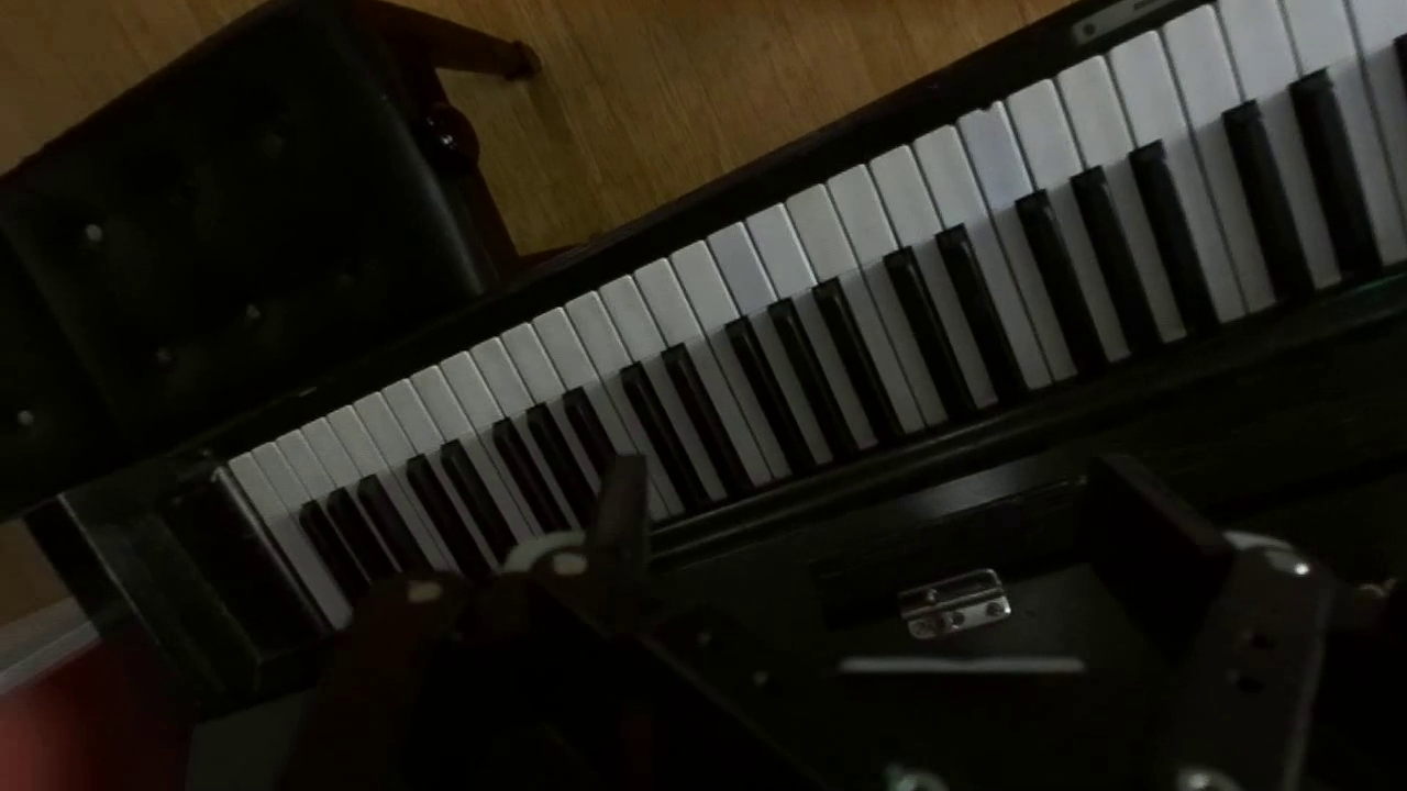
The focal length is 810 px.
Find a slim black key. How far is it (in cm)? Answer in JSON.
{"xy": [954, 245], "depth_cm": 41.3}
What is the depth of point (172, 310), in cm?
87.0
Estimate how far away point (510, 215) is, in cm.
126.2
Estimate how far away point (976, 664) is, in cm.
34.0
